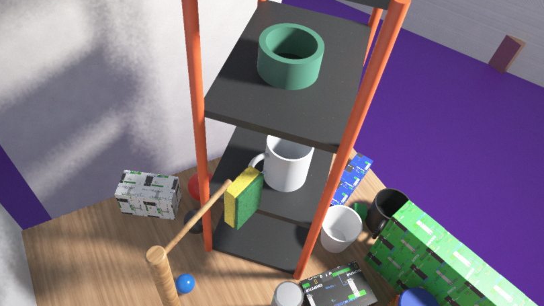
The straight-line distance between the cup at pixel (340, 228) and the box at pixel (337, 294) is 0.174 m.
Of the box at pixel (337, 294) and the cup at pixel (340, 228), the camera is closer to the box.
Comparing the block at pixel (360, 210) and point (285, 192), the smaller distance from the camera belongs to point (285, 192).
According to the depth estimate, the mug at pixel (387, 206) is 0.986 m from the camera.
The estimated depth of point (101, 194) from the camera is 1.430 m.
